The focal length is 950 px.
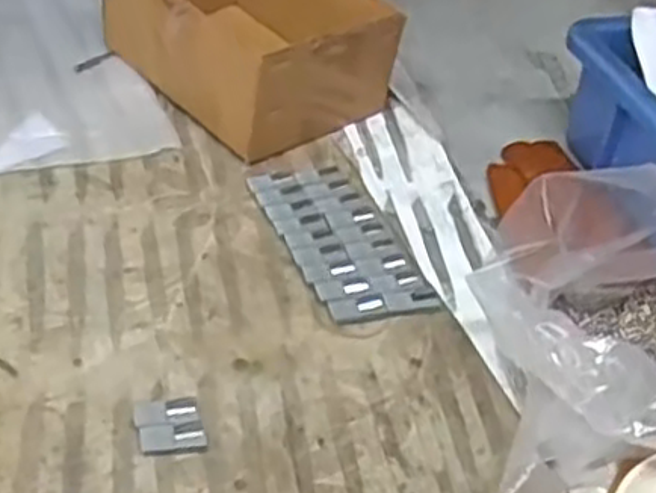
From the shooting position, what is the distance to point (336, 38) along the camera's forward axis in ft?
1.862

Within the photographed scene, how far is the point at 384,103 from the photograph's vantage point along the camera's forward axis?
0.632m

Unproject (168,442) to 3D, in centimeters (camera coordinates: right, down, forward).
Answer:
(-6.9, 8.5, 40.9)

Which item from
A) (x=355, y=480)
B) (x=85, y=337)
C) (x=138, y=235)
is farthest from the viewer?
(x=138, y=235)

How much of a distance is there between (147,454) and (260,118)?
221 mm

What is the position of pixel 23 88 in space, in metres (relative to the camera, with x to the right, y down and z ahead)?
(-0.193, -0.100, 0.598)

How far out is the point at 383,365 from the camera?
0.464 meters

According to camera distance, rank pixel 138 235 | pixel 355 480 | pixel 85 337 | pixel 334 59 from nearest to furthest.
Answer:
1. pixel 355 480
2. pixel 85 337
3. pixel 138 235
4. pixel 334 59

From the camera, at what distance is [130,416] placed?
418mm

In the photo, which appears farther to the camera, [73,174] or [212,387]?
[73,174]

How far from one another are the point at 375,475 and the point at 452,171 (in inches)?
9.33

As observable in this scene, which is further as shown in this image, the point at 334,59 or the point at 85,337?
the point at 334,59

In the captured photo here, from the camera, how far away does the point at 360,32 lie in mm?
576

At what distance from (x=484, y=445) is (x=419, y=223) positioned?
0.158m

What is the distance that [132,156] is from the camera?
56.1 cm

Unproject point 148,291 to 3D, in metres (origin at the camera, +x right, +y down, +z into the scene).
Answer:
(-0.091, 0.023, 0.483)

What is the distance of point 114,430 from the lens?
414mm

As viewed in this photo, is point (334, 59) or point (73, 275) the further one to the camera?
point (334, 59)

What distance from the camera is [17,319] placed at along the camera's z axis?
0.456 metres

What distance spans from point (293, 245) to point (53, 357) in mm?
143

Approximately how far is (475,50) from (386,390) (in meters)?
0.349

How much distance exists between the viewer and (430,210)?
1.844 feet

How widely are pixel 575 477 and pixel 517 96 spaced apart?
1.089 ft
